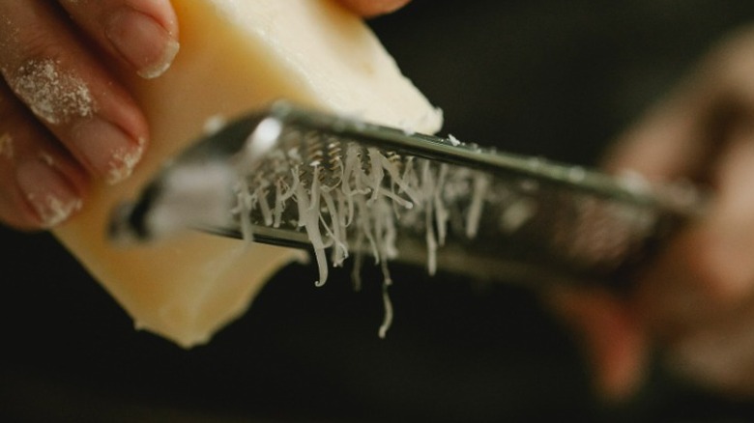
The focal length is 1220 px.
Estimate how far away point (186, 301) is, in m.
0.309
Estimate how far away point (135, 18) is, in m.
0.271
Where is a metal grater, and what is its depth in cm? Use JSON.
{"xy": [405, 199], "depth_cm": 29.7}
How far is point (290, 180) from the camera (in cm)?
26.8
